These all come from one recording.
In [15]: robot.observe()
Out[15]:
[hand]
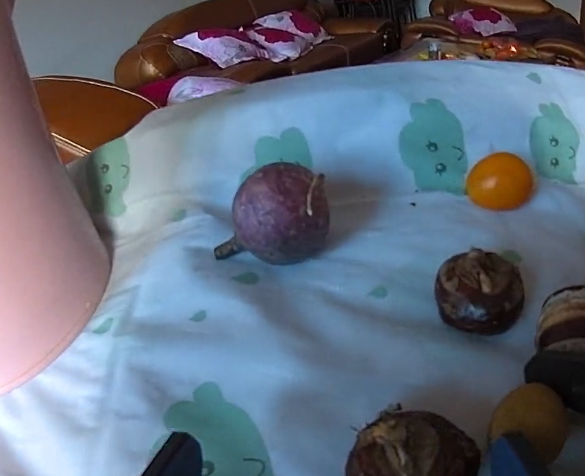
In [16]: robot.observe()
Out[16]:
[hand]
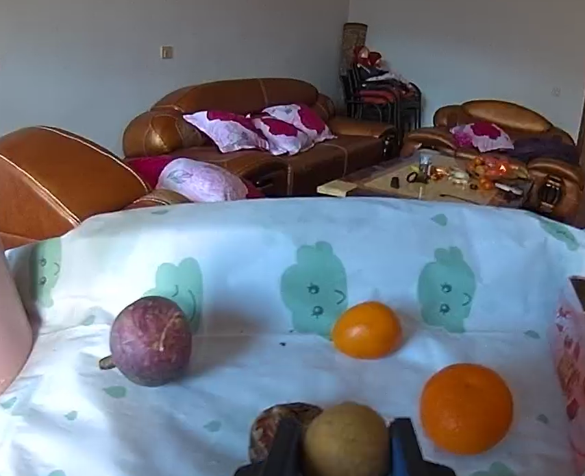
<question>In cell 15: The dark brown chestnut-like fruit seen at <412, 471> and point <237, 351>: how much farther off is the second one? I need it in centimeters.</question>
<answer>6.8 centimeters.</answer>
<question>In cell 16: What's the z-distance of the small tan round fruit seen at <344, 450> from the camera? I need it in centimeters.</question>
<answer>9.5 centimeters.</answer>
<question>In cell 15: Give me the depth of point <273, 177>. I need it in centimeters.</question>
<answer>18.7 centimeters.</answer>
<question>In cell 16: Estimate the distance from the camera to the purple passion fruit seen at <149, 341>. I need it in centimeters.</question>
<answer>20.0 centimeters.</answer>
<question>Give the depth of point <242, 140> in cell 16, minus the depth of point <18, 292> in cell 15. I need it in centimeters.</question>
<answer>216.0 centimeters.</answer>
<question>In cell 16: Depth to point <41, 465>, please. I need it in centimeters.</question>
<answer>15.9 centimeters.</answer>
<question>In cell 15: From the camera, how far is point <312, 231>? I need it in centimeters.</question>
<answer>18.7 centimeters.</answer>
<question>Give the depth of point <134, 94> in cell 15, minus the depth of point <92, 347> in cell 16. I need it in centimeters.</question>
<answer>78.2 centimeters.</answer>
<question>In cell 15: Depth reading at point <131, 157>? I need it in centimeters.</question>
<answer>26.0 centimeters.</answer>
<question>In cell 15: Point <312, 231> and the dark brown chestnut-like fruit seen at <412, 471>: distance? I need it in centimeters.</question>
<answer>11.4 centimeters.</answer>
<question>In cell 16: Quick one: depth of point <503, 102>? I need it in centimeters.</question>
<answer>357.7 centimeters.</answer>
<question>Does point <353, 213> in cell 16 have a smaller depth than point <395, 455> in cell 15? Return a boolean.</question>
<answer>False</answer>
